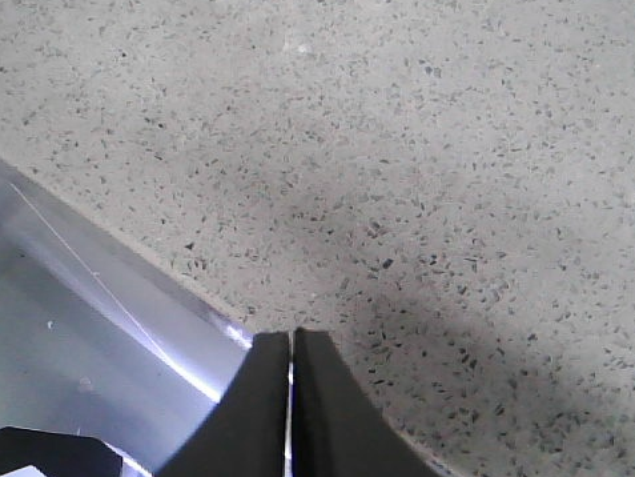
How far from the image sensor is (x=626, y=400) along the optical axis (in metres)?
0.192

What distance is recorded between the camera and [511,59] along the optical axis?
249 mm

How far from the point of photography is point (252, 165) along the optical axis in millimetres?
232

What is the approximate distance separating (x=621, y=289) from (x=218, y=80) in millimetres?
157

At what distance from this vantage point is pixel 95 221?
0.223 m

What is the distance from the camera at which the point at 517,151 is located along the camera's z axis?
0.757 ft

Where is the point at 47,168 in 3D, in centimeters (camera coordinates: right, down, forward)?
(-9.8, -2.5, 23.4)

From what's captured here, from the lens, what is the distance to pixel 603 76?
24.4 cm

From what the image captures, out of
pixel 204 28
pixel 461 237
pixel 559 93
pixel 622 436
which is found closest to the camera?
pixel 622 436

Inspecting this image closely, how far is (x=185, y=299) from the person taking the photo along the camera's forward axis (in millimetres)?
221

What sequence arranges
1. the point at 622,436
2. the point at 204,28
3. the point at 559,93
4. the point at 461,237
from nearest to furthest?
the point at 622,436 < the point at 461,237 < the point at 559,93 < the point at 204,28

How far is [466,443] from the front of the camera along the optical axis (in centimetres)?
18.8

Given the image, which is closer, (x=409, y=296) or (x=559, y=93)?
(x=409, y=296)

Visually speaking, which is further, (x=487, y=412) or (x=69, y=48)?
(x=69, y=48)

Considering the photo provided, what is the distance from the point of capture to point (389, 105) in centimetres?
24.2

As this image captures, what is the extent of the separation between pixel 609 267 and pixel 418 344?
0.065 metres

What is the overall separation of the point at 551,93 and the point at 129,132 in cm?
15.5

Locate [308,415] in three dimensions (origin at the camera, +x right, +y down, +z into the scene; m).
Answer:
(-0.001, 0.023, 0.085)

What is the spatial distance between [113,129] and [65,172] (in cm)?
2.4

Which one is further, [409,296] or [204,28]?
[204,28]

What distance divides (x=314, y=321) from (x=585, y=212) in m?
0.095

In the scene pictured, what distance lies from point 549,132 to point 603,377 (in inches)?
3.40

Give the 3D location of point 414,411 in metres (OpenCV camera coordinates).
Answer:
(0.028, 0.049, 0.192)
